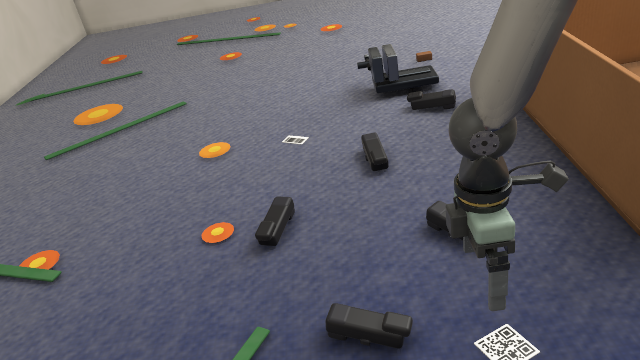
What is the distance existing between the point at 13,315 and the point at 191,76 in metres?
1.46

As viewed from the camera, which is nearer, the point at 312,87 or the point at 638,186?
the point at 638,186

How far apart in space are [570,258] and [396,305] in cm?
35.8

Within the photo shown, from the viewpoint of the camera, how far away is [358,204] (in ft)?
4.29

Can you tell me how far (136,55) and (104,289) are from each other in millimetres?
1980

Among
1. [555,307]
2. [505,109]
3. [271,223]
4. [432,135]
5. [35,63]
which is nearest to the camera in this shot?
[505,109]

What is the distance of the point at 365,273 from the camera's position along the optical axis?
108.9cm

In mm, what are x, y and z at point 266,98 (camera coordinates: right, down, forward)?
(-205, -312, 2011)

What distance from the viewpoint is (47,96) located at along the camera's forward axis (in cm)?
245.9

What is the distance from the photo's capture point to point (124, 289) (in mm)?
1173

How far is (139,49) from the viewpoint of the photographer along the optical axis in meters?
2.96

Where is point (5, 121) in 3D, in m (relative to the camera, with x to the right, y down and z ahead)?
(-1.366, -0.254, 2.279)

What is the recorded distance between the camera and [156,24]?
11.276ft

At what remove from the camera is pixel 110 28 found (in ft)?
11.46

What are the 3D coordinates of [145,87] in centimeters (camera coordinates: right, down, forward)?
(-78.6, -41.7, 236.3)

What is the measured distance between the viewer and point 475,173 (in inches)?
24.08

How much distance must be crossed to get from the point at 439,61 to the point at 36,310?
62.77 inches

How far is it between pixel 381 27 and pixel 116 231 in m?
1.69

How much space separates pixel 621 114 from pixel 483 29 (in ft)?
4.44

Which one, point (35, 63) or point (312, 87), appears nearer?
point (312, 87)

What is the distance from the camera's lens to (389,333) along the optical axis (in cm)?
89.7

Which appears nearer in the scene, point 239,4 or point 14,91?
point 14,91

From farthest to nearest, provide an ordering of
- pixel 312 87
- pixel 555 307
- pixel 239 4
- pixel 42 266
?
1. pixel 239 4
2. pixel 312 87
3. pixel 42 266
4. pixel 555 307
